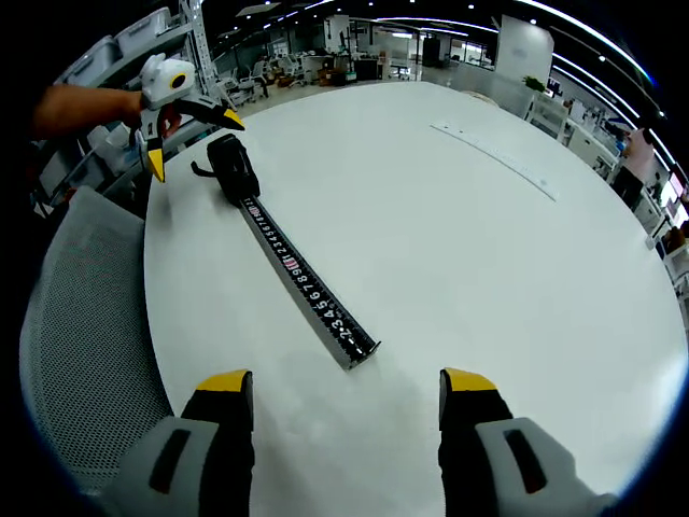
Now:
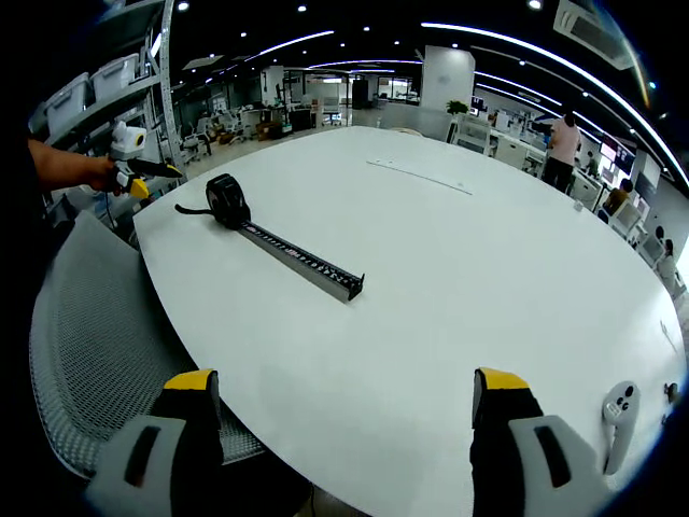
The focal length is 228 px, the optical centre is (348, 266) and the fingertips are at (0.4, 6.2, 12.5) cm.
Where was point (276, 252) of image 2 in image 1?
[265, 245]
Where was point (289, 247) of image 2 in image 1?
[281, 239]
